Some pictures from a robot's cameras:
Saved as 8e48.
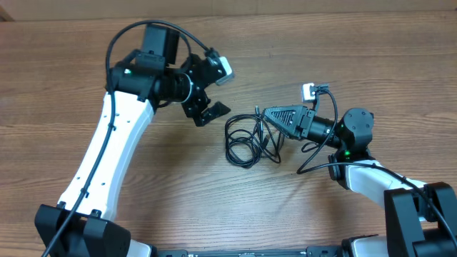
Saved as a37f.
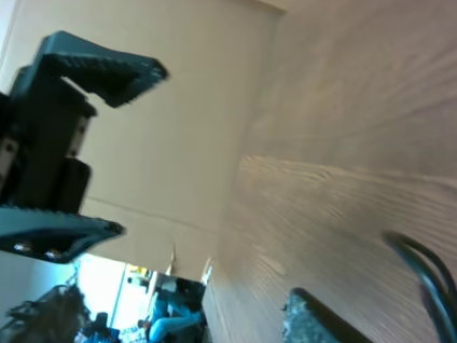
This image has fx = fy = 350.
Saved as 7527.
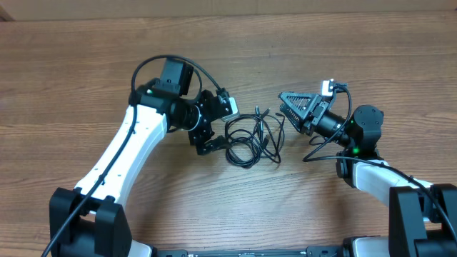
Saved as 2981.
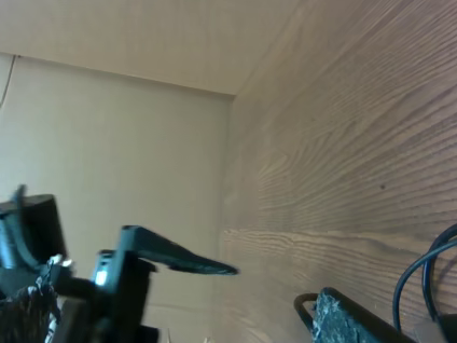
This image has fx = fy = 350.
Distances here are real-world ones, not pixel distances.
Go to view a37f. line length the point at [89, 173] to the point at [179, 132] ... 702 millimeters
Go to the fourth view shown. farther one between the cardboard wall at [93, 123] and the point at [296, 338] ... the cardboard wall at [93, 123]
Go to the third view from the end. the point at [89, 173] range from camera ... 241 millimeters
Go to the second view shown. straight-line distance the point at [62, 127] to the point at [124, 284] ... 3882 millimeters
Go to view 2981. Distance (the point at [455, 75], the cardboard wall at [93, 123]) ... 894 millimeters
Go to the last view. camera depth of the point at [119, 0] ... 623 millimeters
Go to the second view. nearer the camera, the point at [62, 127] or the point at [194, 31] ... the point at [62, 127]
